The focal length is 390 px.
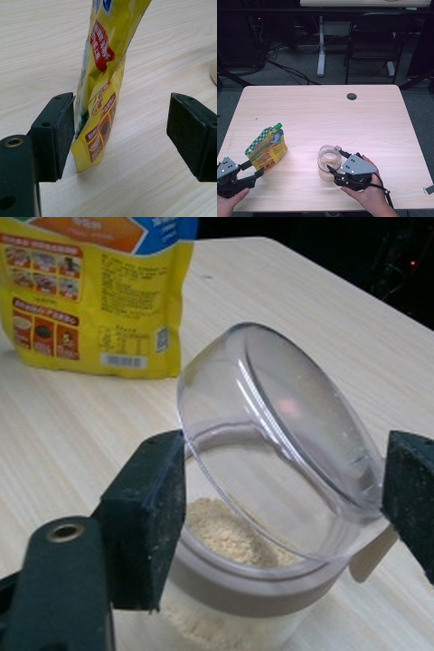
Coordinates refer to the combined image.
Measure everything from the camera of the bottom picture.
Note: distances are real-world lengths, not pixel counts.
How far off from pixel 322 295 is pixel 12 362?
389mm

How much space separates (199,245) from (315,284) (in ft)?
0.583

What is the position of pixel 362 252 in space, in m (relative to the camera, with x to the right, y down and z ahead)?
(0.587, -0.732, 1.531)

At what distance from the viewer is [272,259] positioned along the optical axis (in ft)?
1.916

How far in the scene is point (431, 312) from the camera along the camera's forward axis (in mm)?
1755

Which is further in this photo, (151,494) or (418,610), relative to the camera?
(418,610)

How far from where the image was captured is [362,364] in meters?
0.407

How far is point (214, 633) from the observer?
0.135m

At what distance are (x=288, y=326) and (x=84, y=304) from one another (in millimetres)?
236

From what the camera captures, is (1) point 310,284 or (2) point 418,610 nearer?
(2) point 418,610

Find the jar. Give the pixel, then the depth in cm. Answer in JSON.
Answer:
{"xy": [230, 570], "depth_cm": 11.6}

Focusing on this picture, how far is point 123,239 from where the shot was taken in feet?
0.814

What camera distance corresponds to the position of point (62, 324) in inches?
11.44

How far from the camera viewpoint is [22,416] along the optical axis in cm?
27.7

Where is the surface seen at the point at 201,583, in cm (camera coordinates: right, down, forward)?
(-0.4, 4.4, 11.6)

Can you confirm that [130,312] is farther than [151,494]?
Yes

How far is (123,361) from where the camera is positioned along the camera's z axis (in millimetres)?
308

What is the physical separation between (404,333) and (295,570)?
46.2cm
